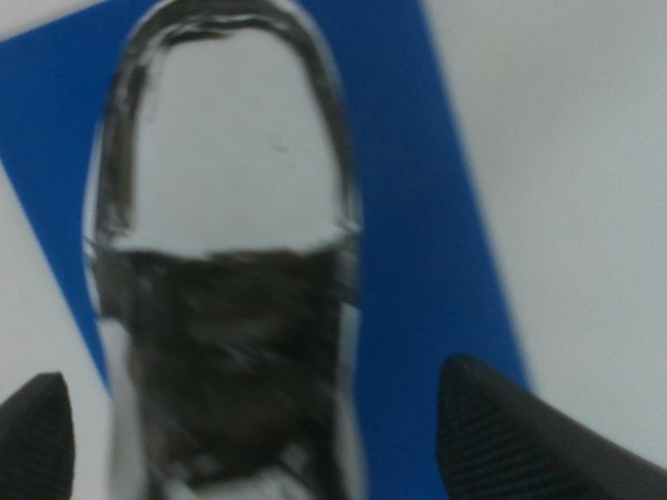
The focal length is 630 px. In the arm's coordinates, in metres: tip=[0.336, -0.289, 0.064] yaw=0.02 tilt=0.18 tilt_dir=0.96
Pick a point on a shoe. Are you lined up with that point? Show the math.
Shoe: at (216, 209)
Where the gripper would land: (271, 404)
Offset right in the picture ≈ -0.008 m
Offset up in the picture ≈ 0.040 m
Picture right, in the arm's axes = (cos(yaw), sin(yaw)) = (cos(0.02), sin(0.02)) = (1.000, 0.020)
Picture up, in the arm's axes = (-sin(yaw), cos(yaw)) = (-0.020, 1.000)
Move = offset right × picture right + offset up × picture up = -0.008 × (1.000, 0.020) + 0.040 × (-0.020, 1.000) = (-0.009, 0.040) m
New position = tip + move = (0.336, -0.289) + (-0.009, 0.040) = (0.327, -0.249) m
Length of the move = √((-0.009)² + 0.040²) = 0.041 m
Lined up (within 0.02 m)? 0.041 ≥ 0.02, so no
